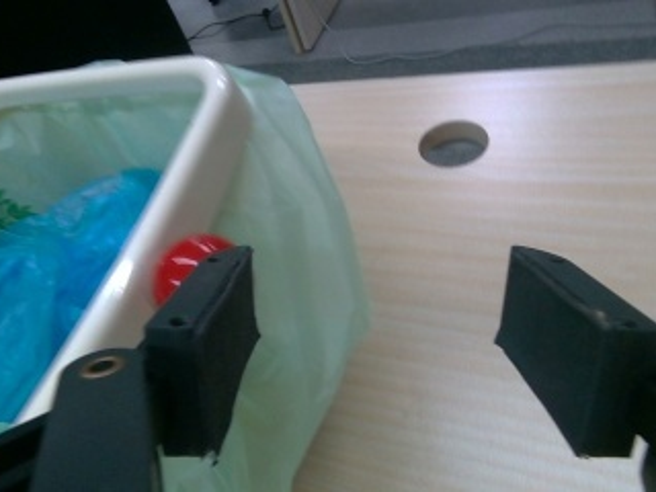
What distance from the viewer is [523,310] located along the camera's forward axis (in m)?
0.089

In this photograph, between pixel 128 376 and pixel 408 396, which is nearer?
pixel 128 376

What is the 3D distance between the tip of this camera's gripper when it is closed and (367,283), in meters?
0.163

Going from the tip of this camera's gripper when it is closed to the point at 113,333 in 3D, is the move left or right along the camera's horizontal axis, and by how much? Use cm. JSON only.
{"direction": "left", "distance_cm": 5.9}

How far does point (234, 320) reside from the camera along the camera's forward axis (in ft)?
0.264

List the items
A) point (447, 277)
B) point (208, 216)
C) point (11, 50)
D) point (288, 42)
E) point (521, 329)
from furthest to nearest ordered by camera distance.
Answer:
point (288, 42), point (11, 50), point (447, 277), point (208, 216), point (521, 329)

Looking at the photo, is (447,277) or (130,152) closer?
(130,152)

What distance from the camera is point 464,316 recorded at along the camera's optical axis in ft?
0.796

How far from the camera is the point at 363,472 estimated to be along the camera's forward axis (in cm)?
21.3

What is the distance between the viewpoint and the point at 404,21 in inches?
65.02

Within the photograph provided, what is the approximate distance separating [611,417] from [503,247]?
20.3 centimetres

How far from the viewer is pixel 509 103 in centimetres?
33.0

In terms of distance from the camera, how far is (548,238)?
0.837 ft

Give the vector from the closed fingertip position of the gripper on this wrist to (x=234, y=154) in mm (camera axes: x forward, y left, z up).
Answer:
(32, 41, 36)

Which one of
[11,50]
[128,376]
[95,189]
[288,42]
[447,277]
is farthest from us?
[288,42]

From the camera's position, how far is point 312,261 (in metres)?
0.152

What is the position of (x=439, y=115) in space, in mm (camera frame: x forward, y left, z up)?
(344, -87, 101)

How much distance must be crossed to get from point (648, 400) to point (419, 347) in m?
0.178

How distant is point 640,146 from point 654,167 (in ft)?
0.062

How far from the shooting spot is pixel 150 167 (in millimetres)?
218

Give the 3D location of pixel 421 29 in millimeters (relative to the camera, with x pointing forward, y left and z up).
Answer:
(1592, -337, 779)

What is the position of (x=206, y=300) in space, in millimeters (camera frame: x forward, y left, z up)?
(73, 20, -9)

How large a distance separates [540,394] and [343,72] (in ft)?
5.267

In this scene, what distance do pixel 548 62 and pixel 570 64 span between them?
6.2 centimetres

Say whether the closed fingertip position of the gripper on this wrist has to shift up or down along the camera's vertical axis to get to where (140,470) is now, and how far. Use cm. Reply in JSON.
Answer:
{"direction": "down", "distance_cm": 1.7}

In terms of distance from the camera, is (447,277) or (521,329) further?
(447,277)

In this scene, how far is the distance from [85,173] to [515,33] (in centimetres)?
155.0
